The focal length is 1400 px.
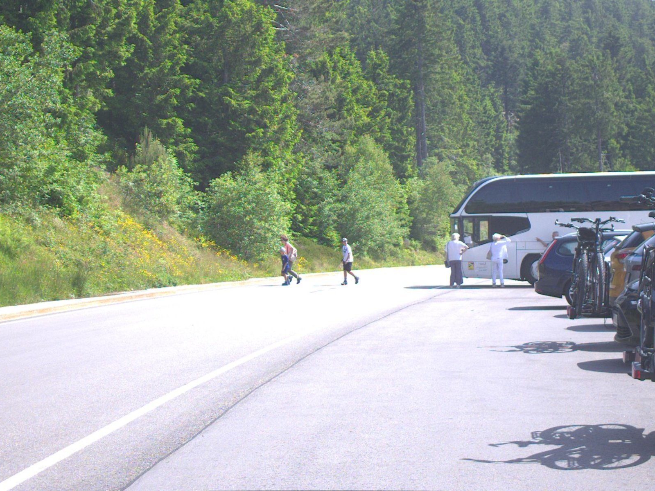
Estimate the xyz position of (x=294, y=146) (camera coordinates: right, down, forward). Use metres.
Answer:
(-1.67, -4.97, 70.64)

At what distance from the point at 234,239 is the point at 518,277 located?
23.1 m

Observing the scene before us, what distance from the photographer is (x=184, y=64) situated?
67174 millimetres

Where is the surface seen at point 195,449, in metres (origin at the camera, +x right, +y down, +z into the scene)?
(-0.91, 1.40, 9.66)

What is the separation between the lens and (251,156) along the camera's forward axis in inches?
2714

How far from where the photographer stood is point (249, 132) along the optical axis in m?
69.6

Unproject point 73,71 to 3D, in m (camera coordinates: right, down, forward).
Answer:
(-8.93, -6.08, 49.23)

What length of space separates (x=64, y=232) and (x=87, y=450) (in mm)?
34466

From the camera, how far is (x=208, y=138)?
228 ft

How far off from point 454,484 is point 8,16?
140 feet

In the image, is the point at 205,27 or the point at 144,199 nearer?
the point at 144,199

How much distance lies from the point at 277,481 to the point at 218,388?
5.29 m

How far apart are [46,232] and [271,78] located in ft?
101

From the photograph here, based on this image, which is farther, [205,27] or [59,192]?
[205,27]

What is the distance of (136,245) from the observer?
151 feet

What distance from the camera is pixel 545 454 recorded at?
9167mm

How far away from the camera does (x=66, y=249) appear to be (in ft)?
140

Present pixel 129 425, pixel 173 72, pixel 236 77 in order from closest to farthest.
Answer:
pixel 129 425, pixel 173 72, pixel 236 77

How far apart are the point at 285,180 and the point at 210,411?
5298cm

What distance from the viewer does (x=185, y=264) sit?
49.8 m

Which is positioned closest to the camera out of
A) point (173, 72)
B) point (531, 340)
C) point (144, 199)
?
point (531, 340)

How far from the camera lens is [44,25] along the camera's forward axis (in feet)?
159

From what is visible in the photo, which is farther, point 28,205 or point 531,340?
point 28,205
